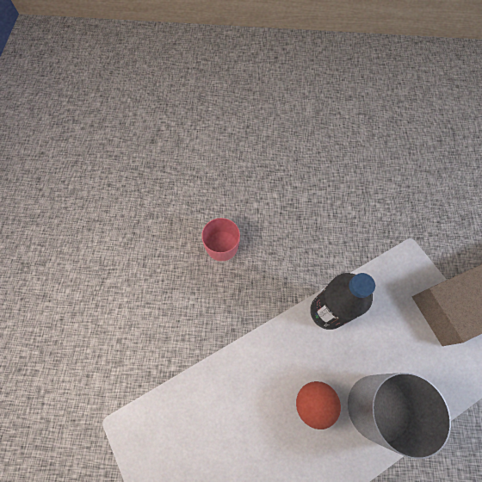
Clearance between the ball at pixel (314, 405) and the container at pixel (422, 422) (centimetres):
2.1
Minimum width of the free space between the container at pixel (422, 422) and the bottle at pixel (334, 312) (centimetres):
8.6
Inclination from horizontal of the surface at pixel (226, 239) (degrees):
0
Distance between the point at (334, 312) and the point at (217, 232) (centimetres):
27.2
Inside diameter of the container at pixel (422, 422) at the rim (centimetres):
9.8
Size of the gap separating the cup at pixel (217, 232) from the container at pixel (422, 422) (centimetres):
29.4
